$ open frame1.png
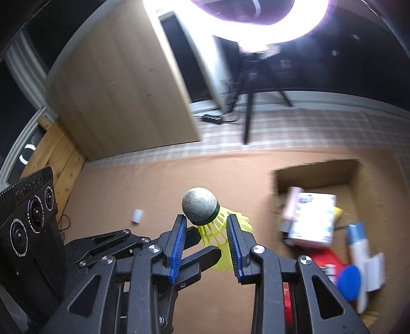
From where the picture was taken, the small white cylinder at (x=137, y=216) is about 31.9 centimetres away.
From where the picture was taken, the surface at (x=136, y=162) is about 44.0 centimetres away.
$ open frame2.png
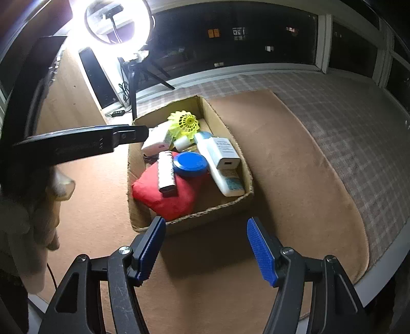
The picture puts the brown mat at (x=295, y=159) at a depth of 26.2 centimetres.
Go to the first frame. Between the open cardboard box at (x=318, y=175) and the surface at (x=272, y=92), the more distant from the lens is the surface at (x=272, y=92).
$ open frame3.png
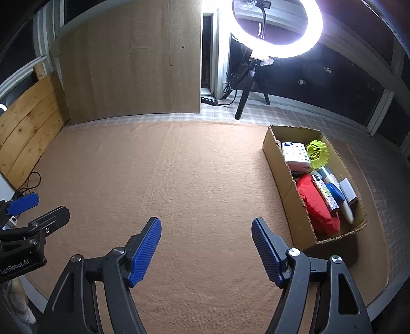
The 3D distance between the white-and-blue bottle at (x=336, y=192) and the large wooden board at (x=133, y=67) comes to 58.1 centimetres.
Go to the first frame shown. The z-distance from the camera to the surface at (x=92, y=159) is 57.3 centimetres.
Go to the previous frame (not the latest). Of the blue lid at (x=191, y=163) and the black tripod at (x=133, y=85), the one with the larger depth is the black tripod.
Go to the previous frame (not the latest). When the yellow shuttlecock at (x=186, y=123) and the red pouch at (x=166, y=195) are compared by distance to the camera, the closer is the red pouch.
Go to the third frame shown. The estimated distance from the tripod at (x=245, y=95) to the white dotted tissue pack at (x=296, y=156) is 24.0 centimetres.
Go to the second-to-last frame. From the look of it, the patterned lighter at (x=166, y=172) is 21.4 centimetres from the camera.
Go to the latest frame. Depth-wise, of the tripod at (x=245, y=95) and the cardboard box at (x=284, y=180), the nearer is the cardboard box.
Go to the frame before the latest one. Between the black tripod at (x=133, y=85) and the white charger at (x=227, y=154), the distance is 38.9 centimetres.
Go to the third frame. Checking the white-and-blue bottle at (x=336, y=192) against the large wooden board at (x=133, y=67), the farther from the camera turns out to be the large wooden board.
